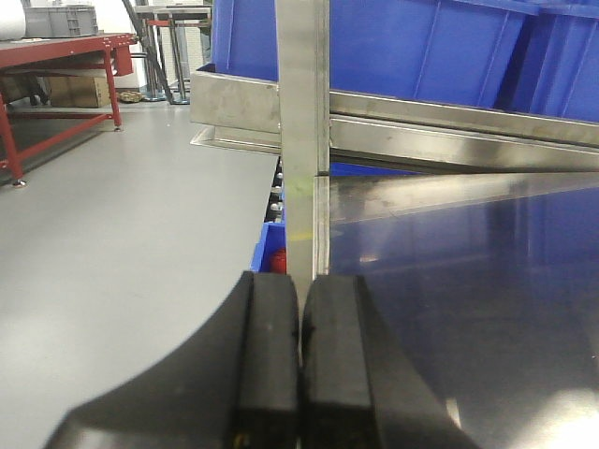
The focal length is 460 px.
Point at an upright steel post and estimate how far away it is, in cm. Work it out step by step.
Location: (304, 140)
Edges: (281, 152), (328, 152)
Apparent size = 328 − 281 = 47 px
Actual size ≈ 6.3 cm
Distance = focal length × actual size / apparent size = 460 × 6.3 / 47 = 61.7 cm
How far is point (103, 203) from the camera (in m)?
2.163
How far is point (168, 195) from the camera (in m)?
2.327
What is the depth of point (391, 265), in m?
0.402
